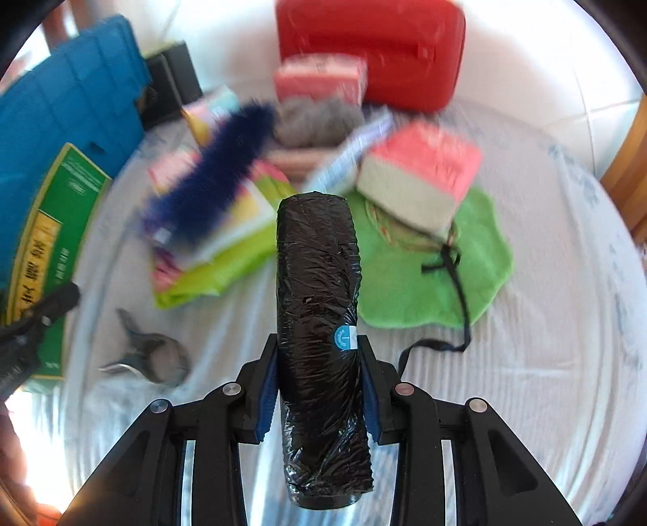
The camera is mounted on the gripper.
| viewer distance to the black roll near (x=320, y=324) | 103 mm |
| depth margin the spot at (x=142, y=96) over the spot at (x=305, y=325) | 227 mm |
| metal clip position in the image | (x=150, y=352) |
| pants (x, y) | no pants in this image |
| the spot at (x=312, y=121) z distance from camera | 269 mm |
